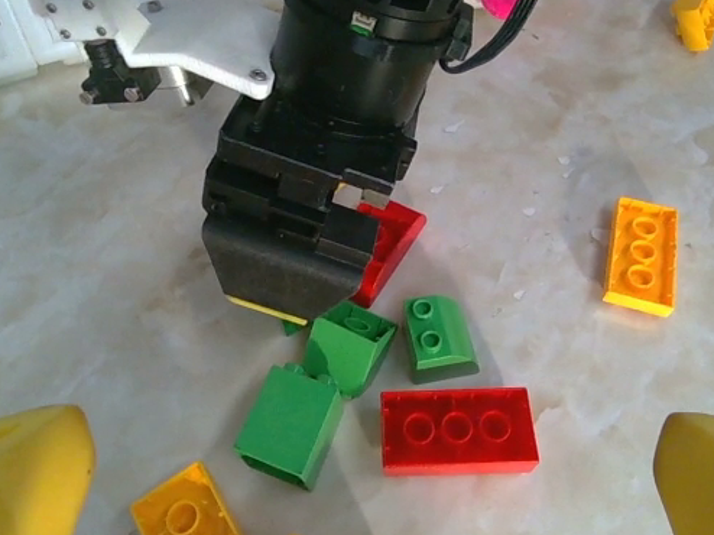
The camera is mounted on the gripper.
Is 41 centimeters of forward travel too little to carry the fingertips to the point where they line up with the small orange plastic brick near (642, 255)? (yes/no)
No.
Could you check whether the red lego near (471, 430) is right or left of the gripper in this image?
Right.
In the frame, is the green brick near (292, 422) to the right or to the left of the small orange plastic brick near (642, 255)?
Left.
